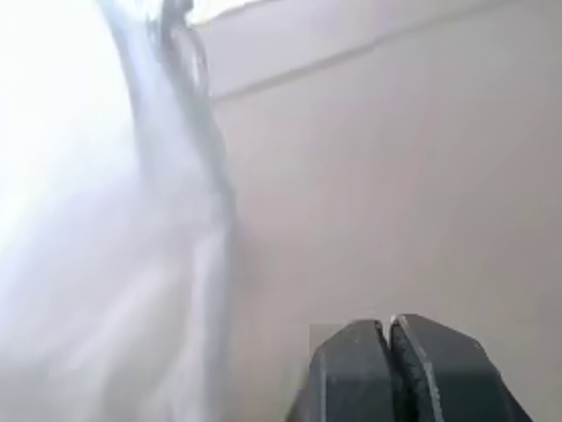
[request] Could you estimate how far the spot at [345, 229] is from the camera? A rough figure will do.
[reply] Roughly 21 cm from the viewpoint.
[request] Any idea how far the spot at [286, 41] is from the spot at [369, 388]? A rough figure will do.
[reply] They're about 26 cm apart.
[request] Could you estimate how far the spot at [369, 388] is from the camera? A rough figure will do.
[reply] 7 cm.
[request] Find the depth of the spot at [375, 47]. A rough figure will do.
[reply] It's about 30 cm away.
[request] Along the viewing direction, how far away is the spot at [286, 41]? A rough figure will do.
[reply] I'd estimate 32 cm.
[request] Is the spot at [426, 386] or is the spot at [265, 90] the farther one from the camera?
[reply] Farther: the spot at [265, 90]
